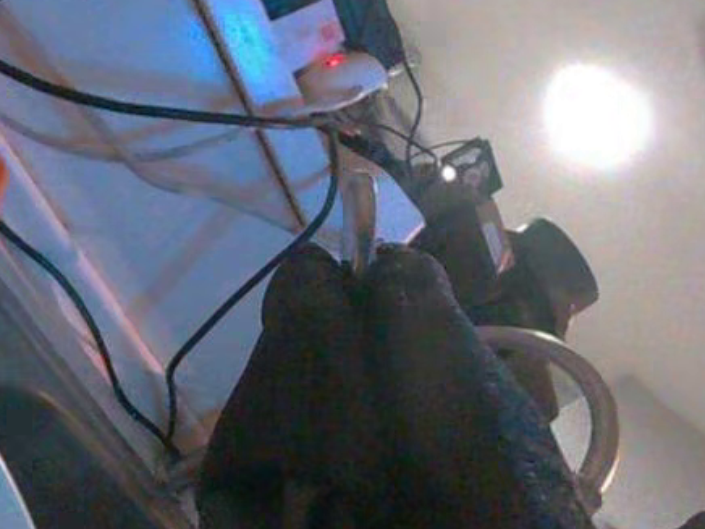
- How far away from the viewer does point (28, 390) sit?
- About 37.4cm.
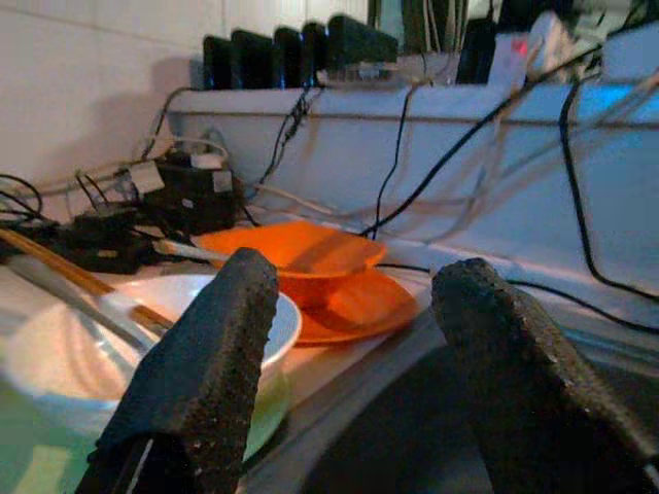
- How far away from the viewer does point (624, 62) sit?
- About 35.4cm.
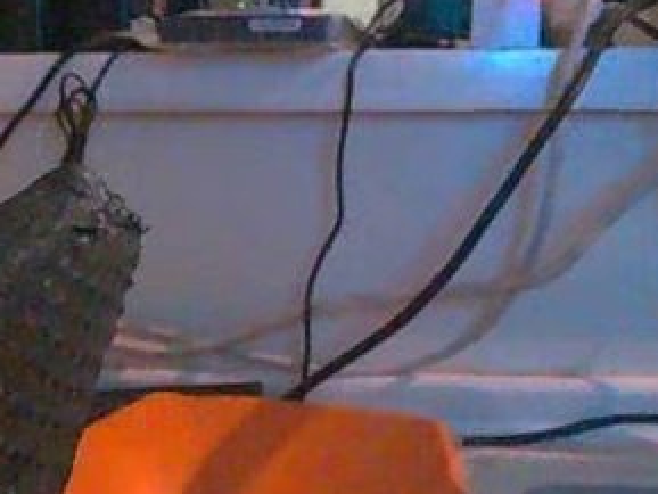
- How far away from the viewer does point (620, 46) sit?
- About 50.0cm.
